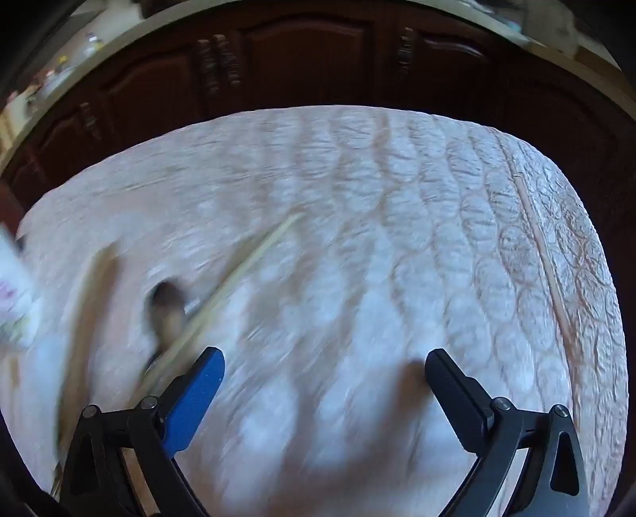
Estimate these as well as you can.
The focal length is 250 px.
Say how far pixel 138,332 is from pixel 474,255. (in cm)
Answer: About 21.8cm.
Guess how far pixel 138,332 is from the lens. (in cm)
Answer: About 12.0cm.
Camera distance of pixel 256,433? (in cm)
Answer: About 9.3cm.
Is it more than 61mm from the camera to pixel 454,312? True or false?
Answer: True.
